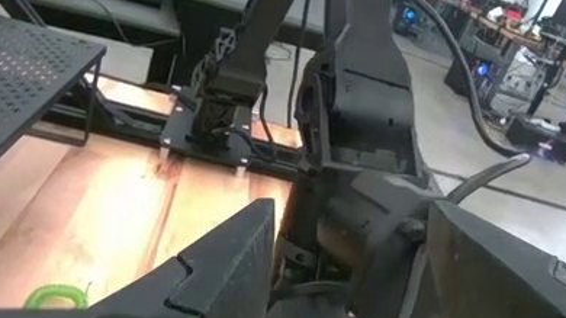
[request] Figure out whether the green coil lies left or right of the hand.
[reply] left
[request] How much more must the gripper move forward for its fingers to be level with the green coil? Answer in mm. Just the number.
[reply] 224
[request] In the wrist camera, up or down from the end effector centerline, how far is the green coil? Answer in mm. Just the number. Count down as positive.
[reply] 204
